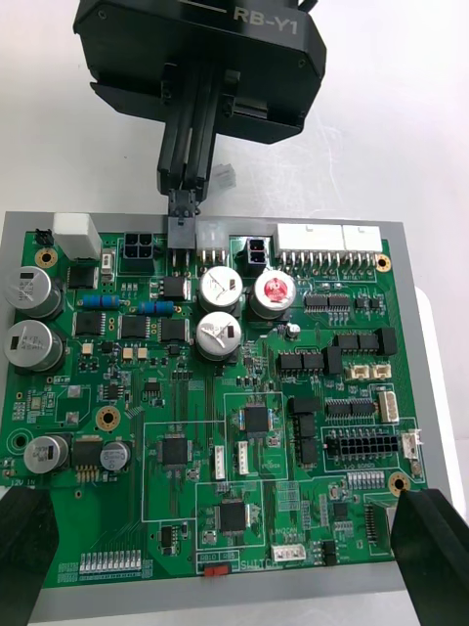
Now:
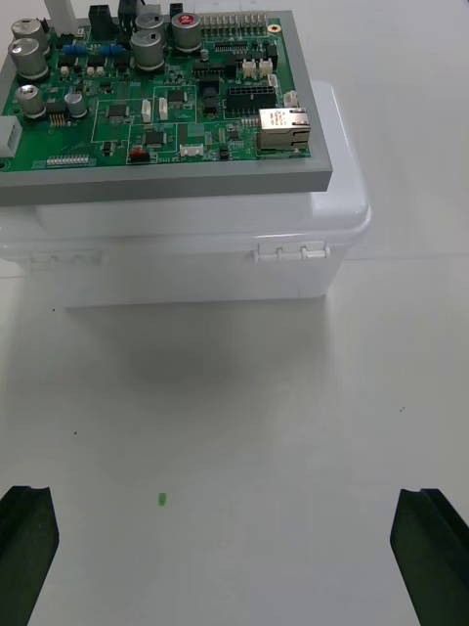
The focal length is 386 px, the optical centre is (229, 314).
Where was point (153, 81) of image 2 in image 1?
[222, 380]
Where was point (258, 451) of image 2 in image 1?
out of view
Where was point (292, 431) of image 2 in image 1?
out of view
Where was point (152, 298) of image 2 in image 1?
hidden
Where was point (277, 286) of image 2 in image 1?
hidden
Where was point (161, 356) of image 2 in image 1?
hidden
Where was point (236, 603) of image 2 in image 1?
out of view
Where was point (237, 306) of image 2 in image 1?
hidden
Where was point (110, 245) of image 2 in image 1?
hidden
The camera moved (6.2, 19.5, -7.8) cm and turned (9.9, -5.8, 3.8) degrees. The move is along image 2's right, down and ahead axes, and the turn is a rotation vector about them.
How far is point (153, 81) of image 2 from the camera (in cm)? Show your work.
Match in image 1: (222, 380)
Lens distortion: small
With the camera's turn undone = (222, 380) rotated by (-9.9, 5.8, -3.8) degrees = (269, 451)
Shift in y = 451 - 81 = 370 px
Pixels from centre = 451 - 314 = 137 px
Depth = (focal length * move down - pixels from centre * move ahead) / shift = (386 * 19.5 - 137 * (-7.8)) / 370 = (7527 - (-1068.6)) / 370 = 8595.6 / 370 = 23.2 cm
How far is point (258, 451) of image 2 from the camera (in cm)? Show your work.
Match in image 1: out of view, so can't triangulate
Estimated depth ~ 28.5 cm
